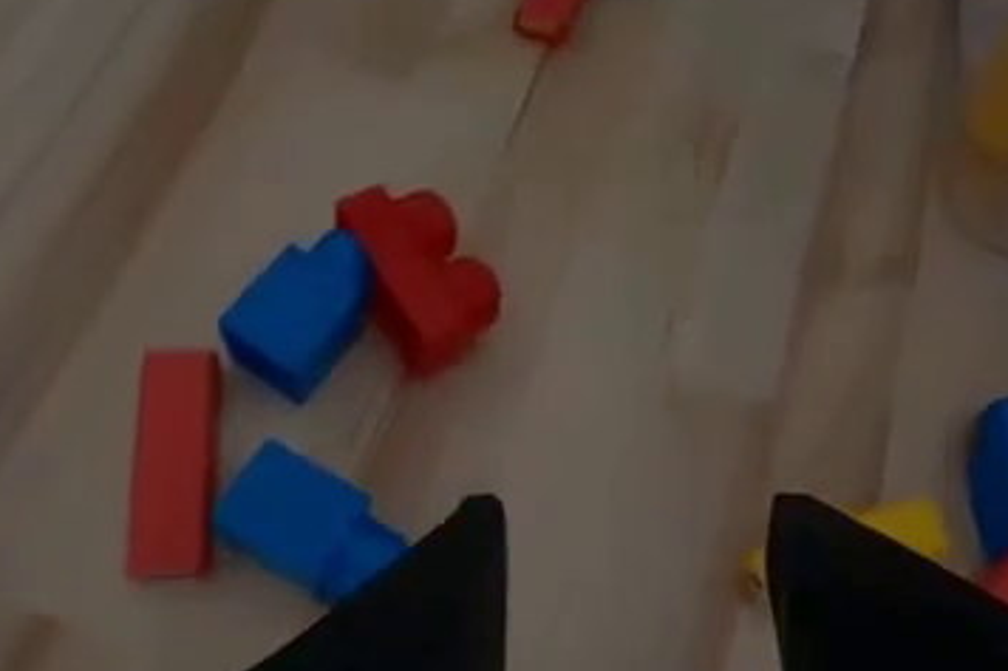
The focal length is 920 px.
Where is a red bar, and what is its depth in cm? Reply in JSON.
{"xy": [171, 457], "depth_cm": 29.7}
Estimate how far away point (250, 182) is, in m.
0.357
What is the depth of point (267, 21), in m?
0.387
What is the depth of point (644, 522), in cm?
33.4
